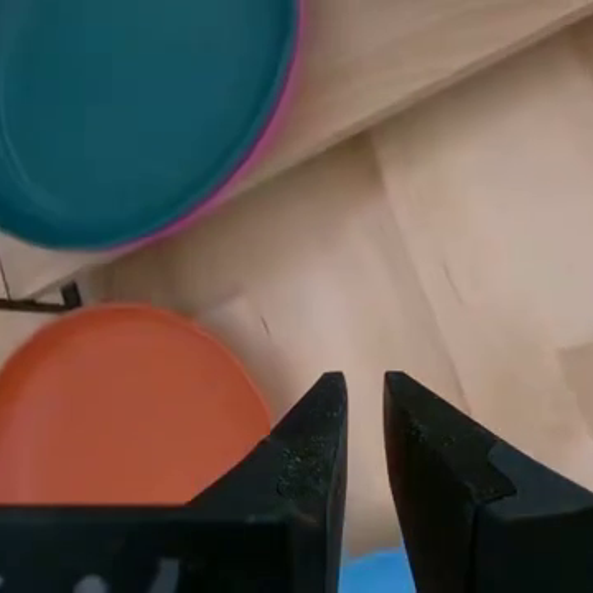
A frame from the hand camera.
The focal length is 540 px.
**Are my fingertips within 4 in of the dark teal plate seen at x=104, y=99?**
no

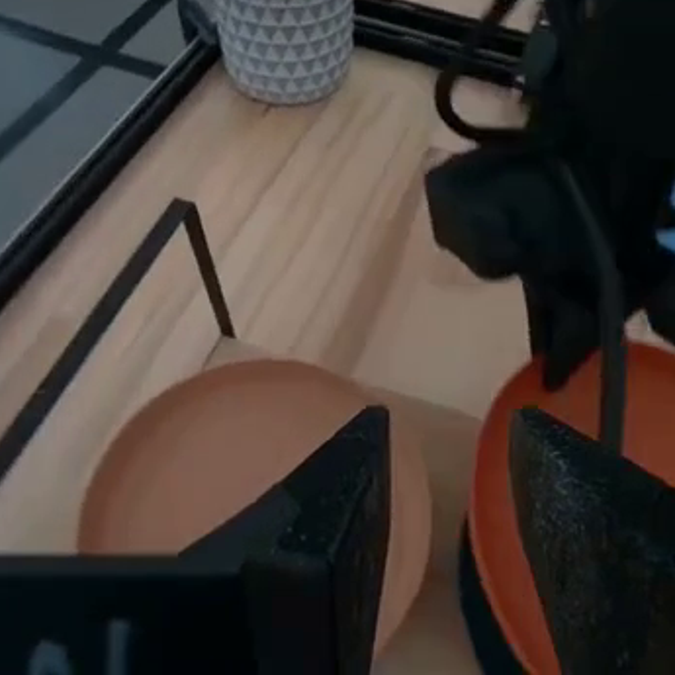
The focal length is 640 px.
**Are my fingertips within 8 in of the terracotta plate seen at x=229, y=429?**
no

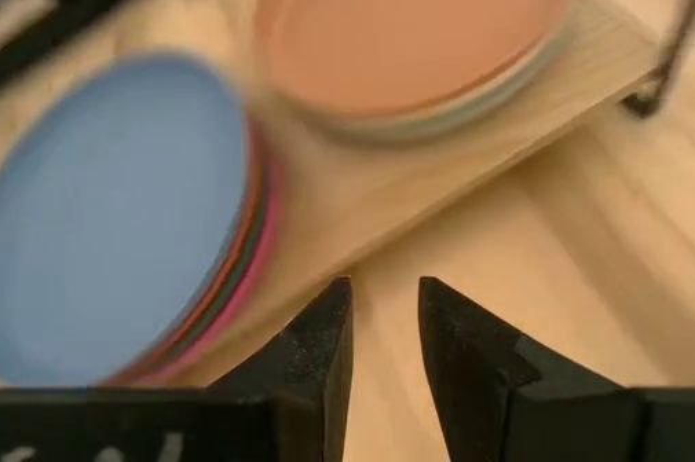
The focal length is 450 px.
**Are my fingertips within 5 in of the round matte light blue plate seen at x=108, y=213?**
no

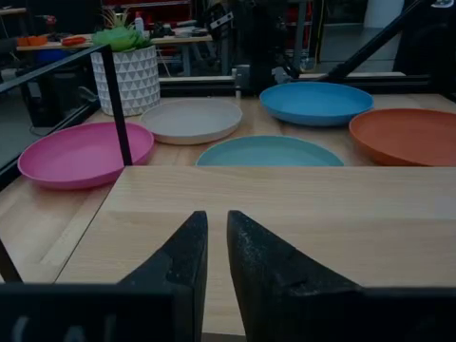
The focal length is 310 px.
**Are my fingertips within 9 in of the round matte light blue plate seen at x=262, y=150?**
no

